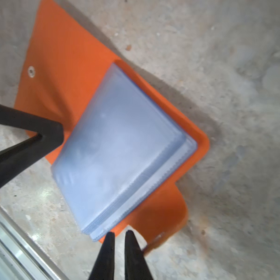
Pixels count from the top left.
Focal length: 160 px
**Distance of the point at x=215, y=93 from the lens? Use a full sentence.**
The camera is separated from the point at x=215, y=93 by 3.8 inches.

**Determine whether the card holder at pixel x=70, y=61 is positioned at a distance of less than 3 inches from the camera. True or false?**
False.

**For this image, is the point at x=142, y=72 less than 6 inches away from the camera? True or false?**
True.

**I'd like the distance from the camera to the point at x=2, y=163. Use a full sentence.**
From the lens, the point at x=2, y=163 is about 3.3 inches away.

